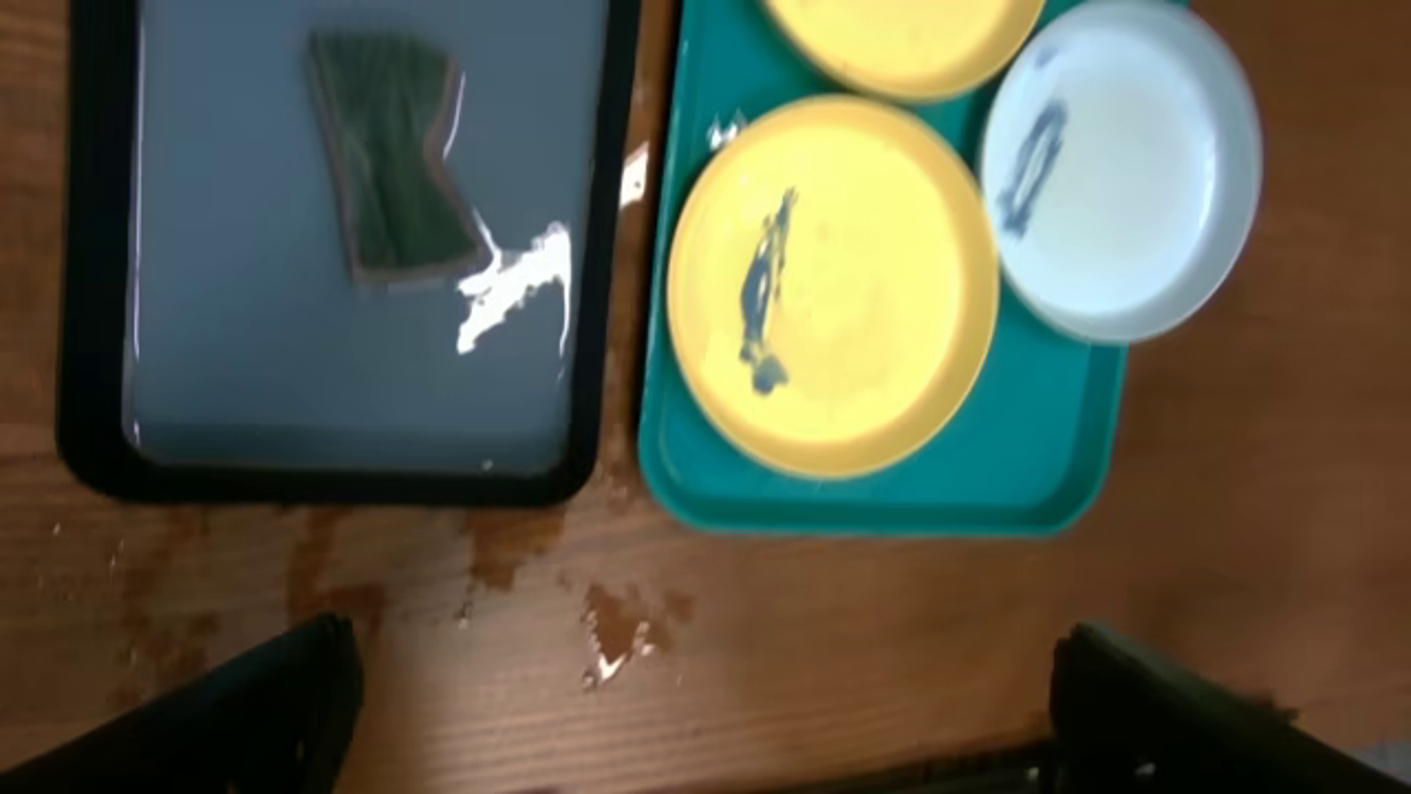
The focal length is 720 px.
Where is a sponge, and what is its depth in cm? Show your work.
Position in the image: (393, 159)
Opposite edges: (329, 162), (451, 144)
Apparent size = √((451 - 329)² + (162 - 144)²) = 123 px
Physical size ≈ 4.8 cm
Distance from the camera = focal length · physical size / apparent size = 720 · 4.8 / 123 = 28.1 cm
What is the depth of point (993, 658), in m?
0.449
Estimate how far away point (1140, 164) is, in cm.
42.3
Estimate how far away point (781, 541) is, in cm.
38.6
